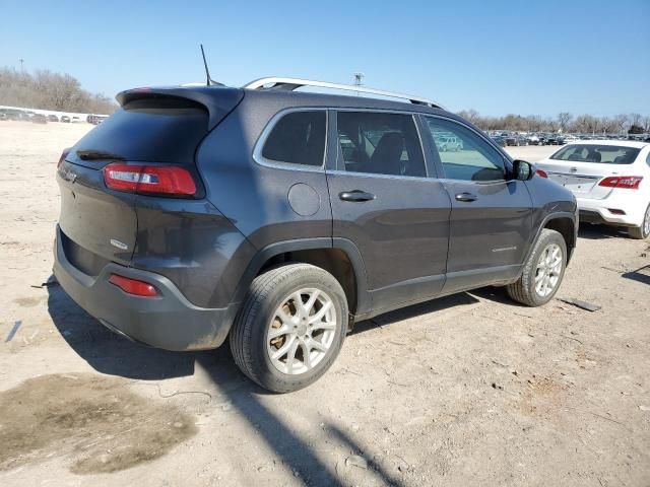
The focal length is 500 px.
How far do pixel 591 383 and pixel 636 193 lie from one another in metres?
5.79

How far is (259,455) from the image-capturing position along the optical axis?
2539 mm

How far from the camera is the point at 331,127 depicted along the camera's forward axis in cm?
321

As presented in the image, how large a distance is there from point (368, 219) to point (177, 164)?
125 centimetres

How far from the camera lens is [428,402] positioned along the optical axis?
313cm

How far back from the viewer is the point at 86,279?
9.42 ft

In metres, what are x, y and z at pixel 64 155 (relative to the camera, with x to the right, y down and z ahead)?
(-1.78, -0.60, 3.42)

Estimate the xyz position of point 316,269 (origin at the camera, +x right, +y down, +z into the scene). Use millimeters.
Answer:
(-53, 160, 3082)

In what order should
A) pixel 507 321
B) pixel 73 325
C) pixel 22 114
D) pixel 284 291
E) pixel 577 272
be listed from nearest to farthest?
pixel 284 291 < pixel 73 325 < pixel 507 321 < pixel 577 272 < pixel 22 114

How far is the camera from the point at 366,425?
2.85m

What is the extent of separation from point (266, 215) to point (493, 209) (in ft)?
7.15

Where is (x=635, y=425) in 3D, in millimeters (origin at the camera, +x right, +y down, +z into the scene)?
(1865, 1096, 3004)

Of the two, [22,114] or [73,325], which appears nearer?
[73,325]

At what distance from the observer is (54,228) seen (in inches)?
258

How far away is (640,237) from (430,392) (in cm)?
713

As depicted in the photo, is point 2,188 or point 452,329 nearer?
point 452,329

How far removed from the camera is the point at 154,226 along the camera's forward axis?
8.33 feet

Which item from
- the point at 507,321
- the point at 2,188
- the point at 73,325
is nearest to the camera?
the point at 73,325

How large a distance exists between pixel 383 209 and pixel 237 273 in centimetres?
111

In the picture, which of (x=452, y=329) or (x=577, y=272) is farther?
(x=577, y=272)

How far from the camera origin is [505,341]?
4.11 meters

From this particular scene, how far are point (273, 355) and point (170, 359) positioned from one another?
917 mm

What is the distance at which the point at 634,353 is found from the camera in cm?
399
